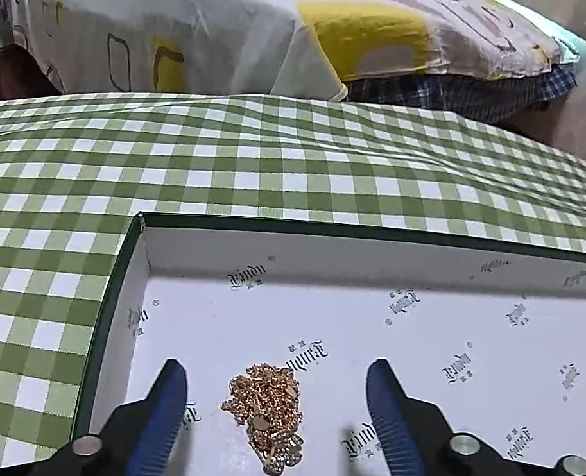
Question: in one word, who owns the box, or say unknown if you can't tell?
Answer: unknown

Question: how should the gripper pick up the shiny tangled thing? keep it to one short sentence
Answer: pinch the whole clump gently and lift slowly so the thin strands don't snag or snap.

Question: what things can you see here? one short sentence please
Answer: there's a tangled copper-coloured chain in a shallow white-lined box on a checked cloth, with some patterned fabric behind it.

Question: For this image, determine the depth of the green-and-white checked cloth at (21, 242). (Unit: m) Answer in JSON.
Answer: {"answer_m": 0.178}

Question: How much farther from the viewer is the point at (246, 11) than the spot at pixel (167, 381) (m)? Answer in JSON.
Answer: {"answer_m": 0.262}

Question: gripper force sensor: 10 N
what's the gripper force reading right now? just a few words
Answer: it reads 10 N

